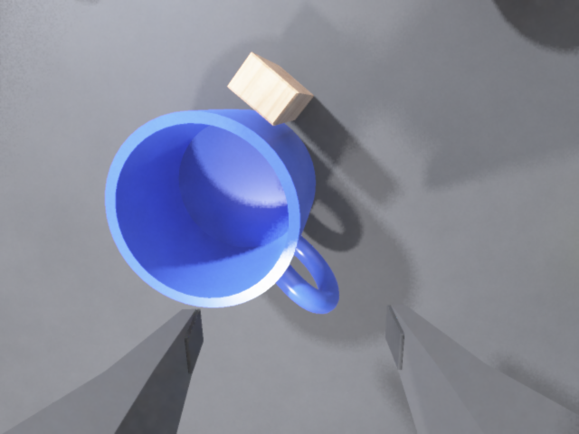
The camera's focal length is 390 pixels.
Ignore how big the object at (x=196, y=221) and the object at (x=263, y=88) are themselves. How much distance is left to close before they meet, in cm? 0.4 cm
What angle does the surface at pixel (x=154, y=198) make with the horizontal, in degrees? 90 deg
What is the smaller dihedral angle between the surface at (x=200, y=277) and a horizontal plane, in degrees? 90 deg
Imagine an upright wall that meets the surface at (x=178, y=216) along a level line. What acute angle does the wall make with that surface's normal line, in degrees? 89 deg
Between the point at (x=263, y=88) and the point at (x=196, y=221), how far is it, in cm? 9.8 cm
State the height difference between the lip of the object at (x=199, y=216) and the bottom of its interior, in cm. 5.9 cm
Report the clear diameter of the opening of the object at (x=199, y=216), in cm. 7.0 cm
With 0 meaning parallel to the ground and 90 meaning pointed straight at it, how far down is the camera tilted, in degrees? 71 deg
